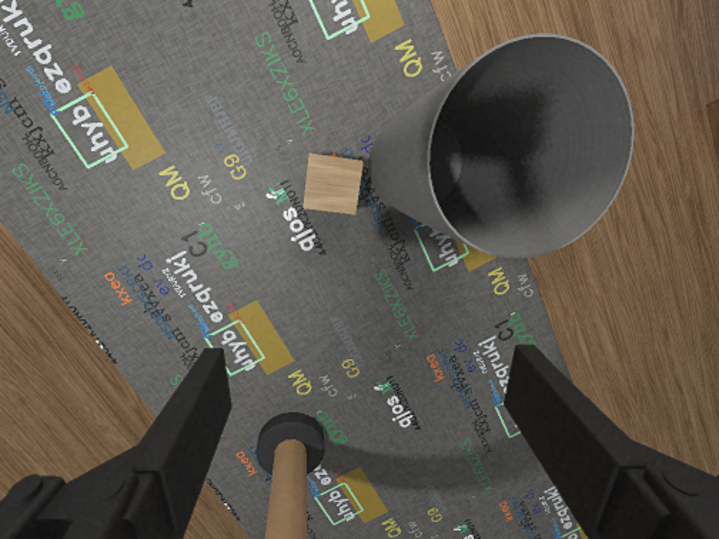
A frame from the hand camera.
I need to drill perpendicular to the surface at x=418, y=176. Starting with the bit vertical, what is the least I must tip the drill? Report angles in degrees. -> 90
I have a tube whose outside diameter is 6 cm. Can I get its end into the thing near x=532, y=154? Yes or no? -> Yes.
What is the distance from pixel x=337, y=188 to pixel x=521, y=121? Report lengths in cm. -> 17
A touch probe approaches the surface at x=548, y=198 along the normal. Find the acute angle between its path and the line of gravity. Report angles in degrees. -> 89
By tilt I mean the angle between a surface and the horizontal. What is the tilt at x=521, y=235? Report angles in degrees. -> 89
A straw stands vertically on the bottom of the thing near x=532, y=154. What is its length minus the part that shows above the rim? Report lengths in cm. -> 19
